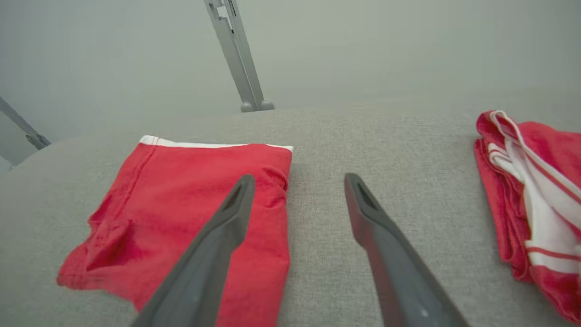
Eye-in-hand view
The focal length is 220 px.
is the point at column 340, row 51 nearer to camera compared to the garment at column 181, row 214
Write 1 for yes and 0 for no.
0
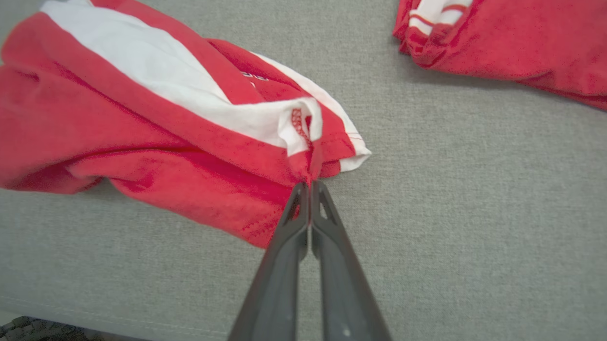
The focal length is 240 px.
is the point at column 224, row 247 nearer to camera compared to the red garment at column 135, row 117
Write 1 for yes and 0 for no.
0
